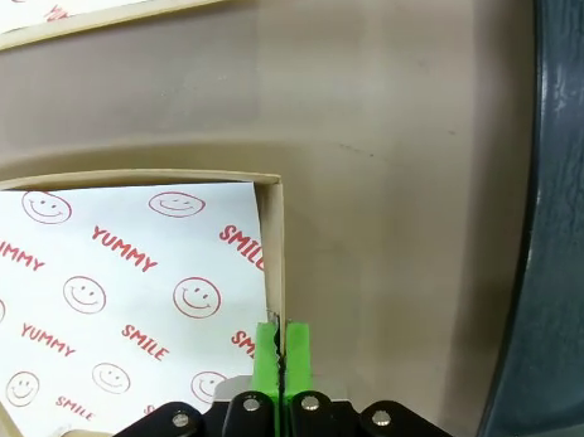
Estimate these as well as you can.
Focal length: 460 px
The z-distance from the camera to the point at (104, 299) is 15.9 cm.
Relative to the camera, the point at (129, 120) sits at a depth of 14.8 cm.
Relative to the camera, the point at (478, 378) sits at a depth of 18.4 cm.
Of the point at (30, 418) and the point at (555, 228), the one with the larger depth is the point at (30, 418).
